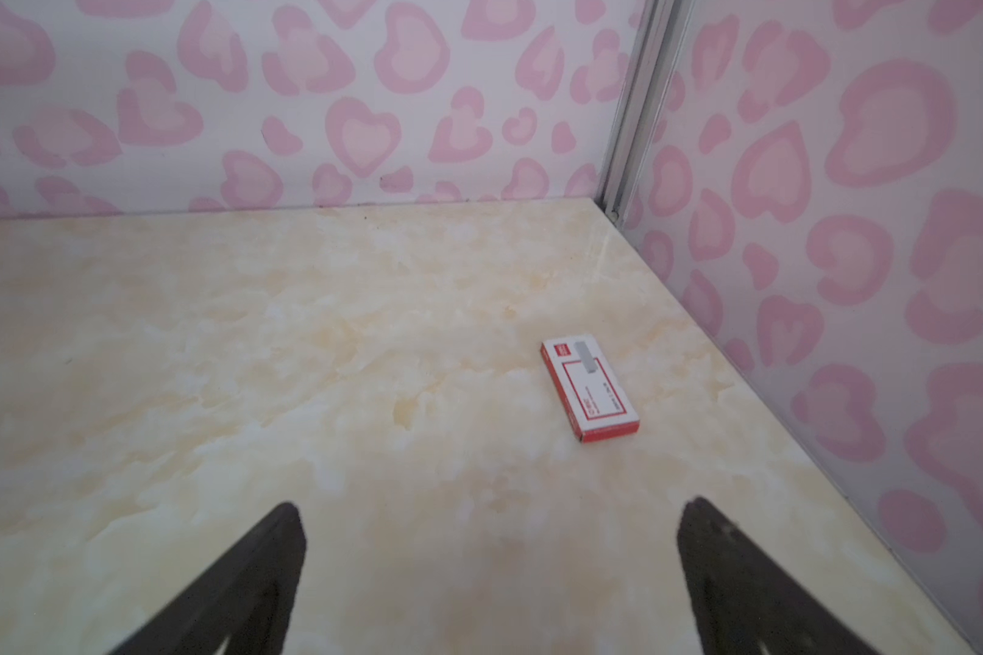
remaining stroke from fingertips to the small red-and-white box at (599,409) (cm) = 13
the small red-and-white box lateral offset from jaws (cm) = 7 right
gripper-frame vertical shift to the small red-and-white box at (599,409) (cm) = 9 down
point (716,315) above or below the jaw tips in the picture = above
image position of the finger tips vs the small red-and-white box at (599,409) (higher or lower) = lower
